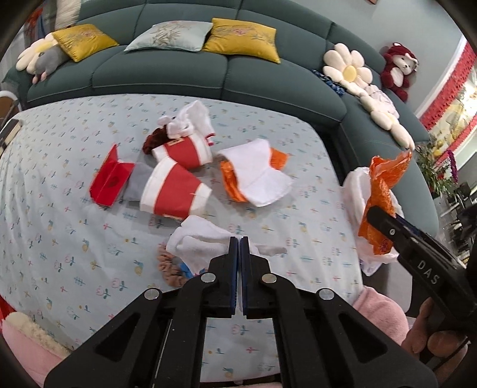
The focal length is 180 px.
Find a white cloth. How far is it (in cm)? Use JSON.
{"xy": [261, 184], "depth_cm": 31.7}
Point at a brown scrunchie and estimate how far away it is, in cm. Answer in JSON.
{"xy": [154, 140], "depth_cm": 27.7}
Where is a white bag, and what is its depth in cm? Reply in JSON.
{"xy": [357, 186], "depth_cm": 34.9}
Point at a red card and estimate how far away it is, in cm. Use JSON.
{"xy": [113, 174], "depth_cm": 26.7}
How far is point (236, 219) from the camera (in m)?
0.286
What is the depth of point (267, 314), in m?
0.067
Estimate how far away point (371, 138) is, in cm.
72.0
